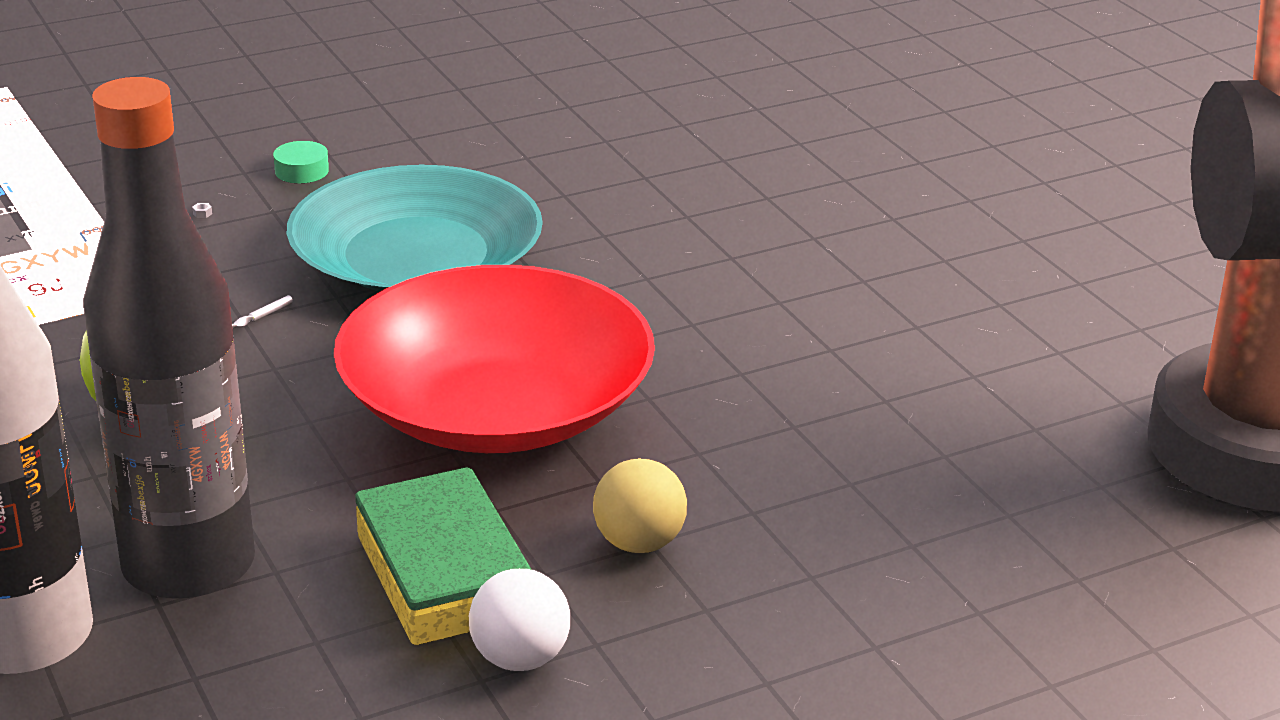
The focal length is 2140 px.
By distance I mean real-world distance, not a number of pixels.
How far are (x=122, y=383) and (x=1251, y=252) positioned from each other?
49.5 cm

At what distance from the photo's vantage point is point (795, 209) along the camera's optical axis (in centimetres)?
126.0

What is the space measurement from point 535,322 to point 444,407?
78 mm

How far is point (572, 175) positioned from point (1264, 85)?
1.535ft

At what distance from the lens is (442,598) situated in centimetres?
91.2

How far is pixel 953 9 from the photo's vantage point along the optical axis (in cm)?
151.4

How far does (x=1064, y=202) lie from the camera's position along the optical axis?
1.27 meters

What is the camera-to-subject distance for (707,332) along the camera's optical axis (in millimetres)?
1142

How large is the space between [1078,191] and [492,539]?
1.661ft

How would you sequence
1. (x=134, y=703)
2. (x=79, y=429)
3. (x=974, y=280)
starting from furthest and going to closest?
(x=974, y=280) > (x=79, y=429) > (x=134, y=703)

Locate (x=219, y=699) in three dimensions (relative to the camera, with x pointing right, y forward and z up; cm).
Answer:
(-17.5, 89.1, -14.1)

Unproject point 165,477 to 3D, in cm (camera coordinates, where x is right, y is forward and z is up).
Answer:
(-20.2, 91.1, -5.0)

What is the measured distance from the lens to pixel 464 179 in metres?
1.25

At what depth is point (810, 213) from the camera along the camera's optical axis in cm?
125.6

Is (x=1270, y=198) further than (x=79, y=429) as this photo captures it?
No

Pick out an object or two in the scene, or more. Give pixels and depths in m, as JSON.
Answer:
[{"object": "ball", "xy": [640, 505], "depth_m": 0.953}, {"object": "bowl", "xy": [494, 356], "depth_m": 1.111}]

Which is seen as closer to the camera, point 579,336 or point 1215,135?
point 1215,135

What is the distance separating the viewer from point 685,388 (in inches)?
43.15
